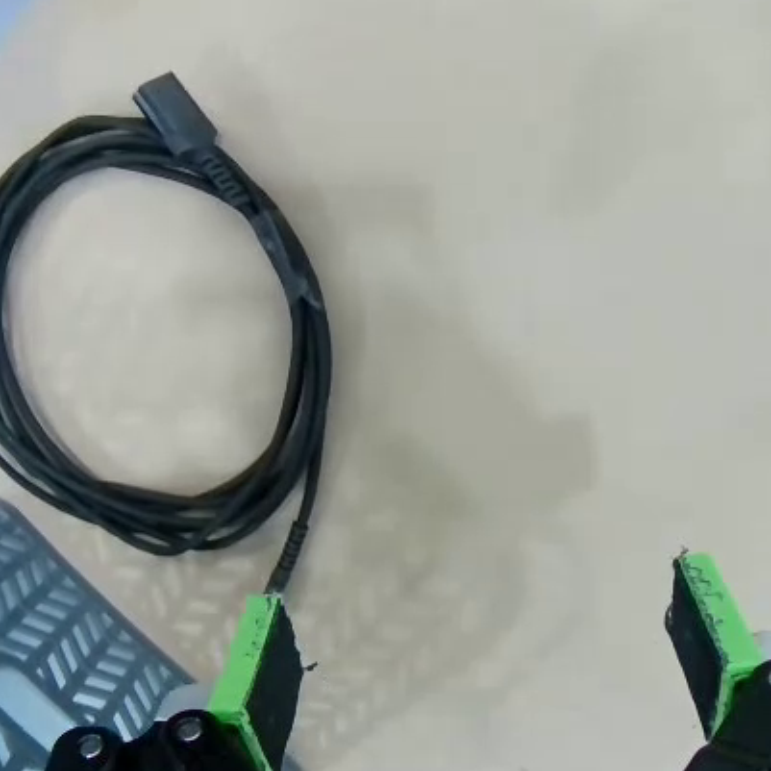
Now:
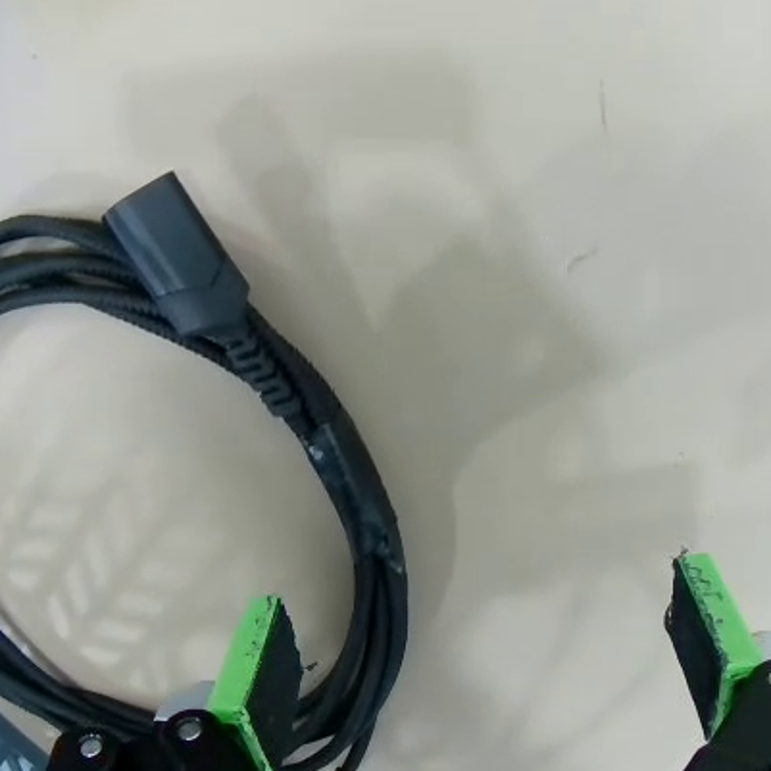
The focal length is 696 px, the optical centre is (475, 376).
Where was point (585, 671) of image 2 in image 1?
[480, 419]
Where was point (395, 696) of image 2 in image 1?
[334, 450]
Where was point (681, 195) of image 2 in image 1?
[485, 55]
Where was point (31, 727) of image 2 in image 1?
[59, 537]
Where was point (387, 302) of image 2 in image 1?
[303, 143]
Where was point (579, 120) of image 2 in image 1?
[411, 21]
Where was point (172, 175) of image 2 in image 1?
[172, 74]
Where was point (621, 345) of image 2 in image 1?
[458, 154]
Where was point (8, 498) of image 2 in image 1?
[58, 320]
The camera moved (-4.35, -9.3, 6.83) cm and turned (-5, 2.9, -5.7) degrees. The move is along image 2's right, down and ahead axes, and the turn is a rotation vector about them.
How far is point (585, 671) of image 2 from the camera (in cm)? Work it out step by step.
In image 1: (480, 419)
Lens distortion: too large to triangulate
Depth by eye ≈ 18.9 cm
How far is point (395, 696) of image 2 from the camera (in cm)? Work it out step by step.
In image 1: (334, 450)
Lens distortion: too large to triangulate
Depth by eye ≈ 18.5 cm
